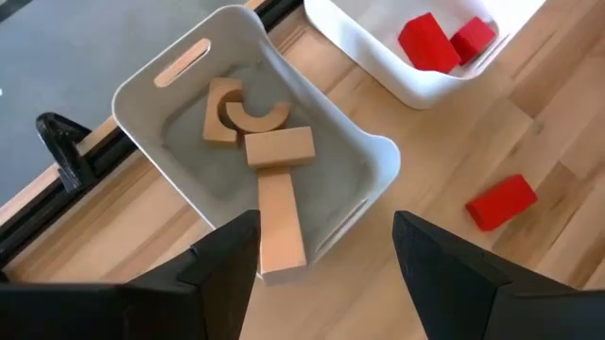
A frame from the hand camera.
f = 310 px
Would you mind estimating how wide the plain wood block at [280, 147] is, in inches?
1.3 inches or so.
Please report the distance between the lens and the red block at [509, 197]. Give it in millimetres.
Depth: 295 millimetres.
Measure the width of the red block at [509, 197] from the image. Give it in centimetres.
It measures about 3.2 centimetres.
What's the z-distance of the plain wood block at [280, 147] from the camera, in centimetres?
Looks like 28.1 centimetres.
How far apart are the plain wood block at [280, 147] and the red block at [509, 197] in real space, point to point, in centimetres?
Roughly 22.6 centimetres in a straight line.
